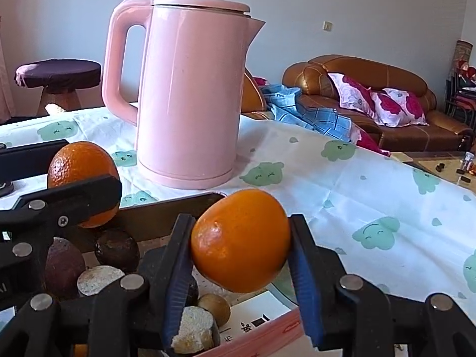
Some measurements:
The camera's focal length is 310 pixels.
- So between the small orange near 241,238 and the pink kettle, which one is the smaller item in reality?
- the small orange
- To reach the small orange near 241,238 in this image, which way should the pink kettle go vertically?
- down
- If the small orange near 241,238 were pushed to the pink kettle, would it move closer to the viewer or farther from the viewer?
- farther
